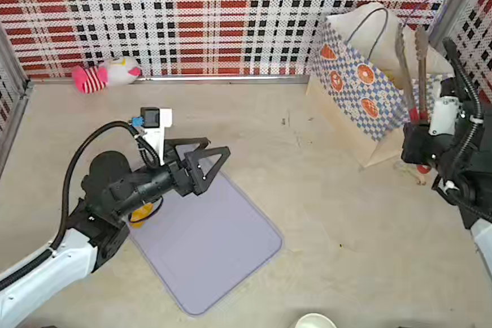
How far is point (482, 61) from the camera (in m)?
0.97
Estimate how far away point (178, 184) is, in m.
0.64
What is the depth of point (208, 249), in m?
0.89
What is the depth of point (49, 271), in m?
0.52
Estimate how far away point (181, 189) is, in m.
0.65
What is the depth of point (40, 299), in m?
0.51
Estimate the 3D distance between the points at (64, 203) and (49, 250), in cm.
9.8
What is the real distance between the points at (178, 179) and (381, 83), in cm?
51.0
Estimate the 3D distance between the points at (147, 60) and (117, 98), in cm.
14.9
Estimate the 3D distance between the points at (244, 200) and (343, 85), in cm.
36.2
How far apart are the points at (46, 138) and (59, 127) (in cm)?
4.7
